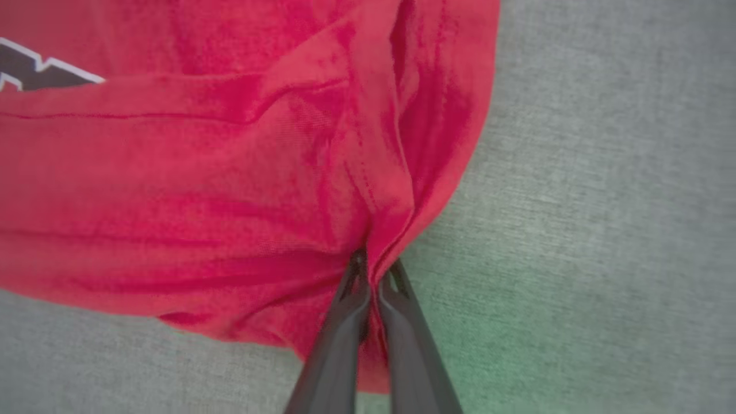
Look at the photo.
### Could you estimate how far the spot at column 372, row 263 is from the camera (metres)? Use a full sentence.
Measured from the camera, the spot at column 372, row 263 is 0.086 m away.

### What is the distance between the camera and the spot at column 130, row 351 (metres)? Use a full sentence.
The distance from the camera to the spot at column 130, row 351 comes out to 0.111 m.

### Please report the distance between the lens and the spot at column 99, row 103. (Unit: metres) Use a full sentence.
Seen from the camera, the spot at column 99, row 103 lies at a depth of 0.099 m.

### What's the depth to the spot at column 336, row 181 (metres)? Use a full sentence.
The camera is separated from the spot at column 336, row 181 by 0.089 m.

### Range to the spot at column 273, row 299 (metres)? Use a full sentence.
The camera is separated from the spot at column 273, row 299 by 0.097 m.

